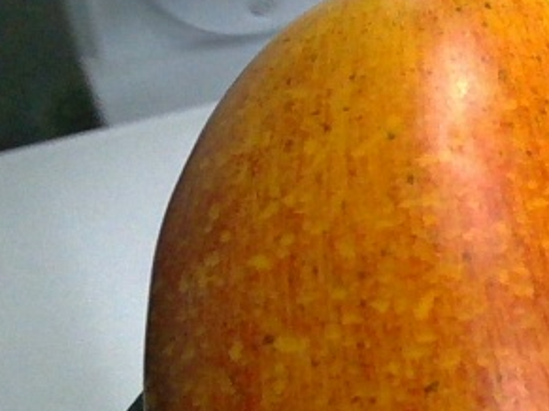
### I'd like to know the distance between point (363, 155) and point (429, 16). In metres, please. Leave out the unit.
0.017

### Need depth of point (363, 155) from the camera. In metres, please. Leave out the unit.
0.064

### What distance separates point (340, 8) from point (353, 119)? In metres, please. Leave out the unit.
0.015

### Compute the depth of point (353, 119) in camera coordinates. In metres, please. Leave out the unit.
0.066

